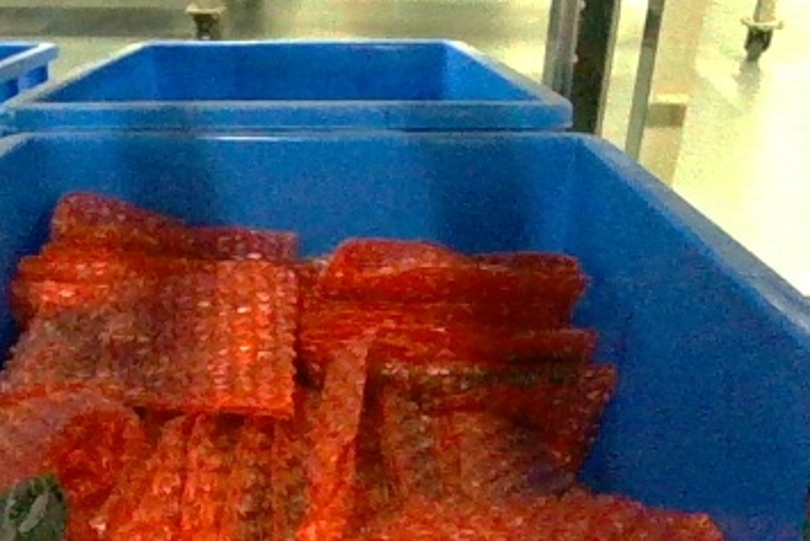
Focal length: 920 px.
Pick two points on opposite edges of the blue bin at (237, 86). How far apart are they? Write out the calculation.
Real span ≈ 34.9 cm
Edge pixels: (39, 87), (539, 85)
Span in pixels = √((539 - 39)² + (87 - 85)²) = 500 px
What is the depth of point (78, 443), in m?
0.335
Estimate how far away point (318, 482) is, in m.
0.334
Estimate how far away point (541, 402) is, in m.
0.445
